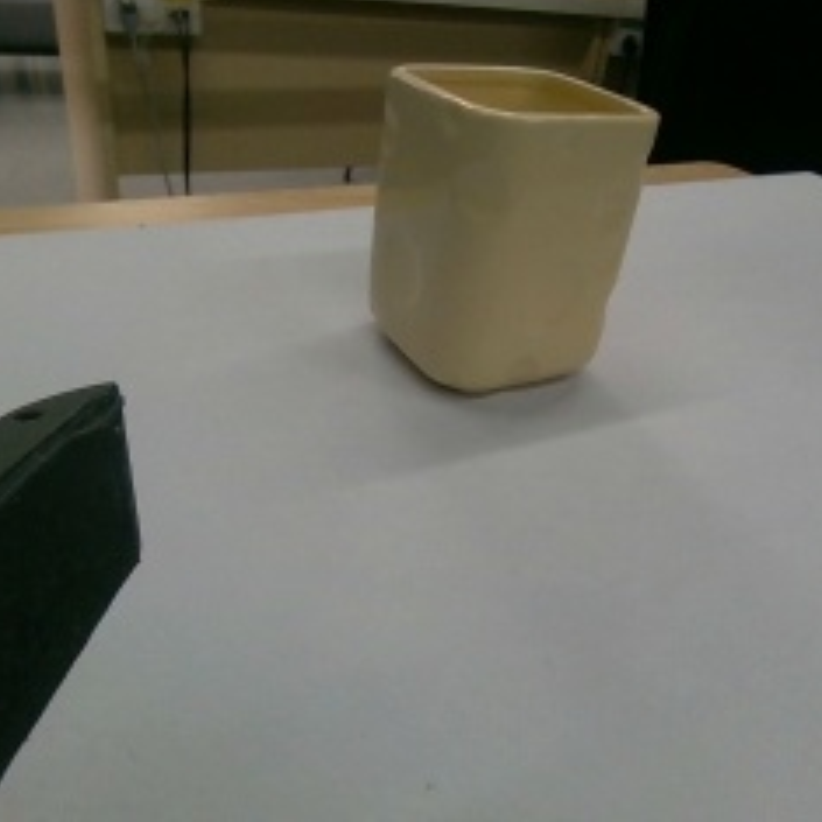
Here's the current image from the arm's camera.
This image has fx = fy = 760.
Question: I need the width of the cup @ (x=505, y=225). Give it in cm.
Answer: 9.9

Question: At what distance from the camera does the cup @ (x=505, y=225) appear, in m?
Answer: 0.262

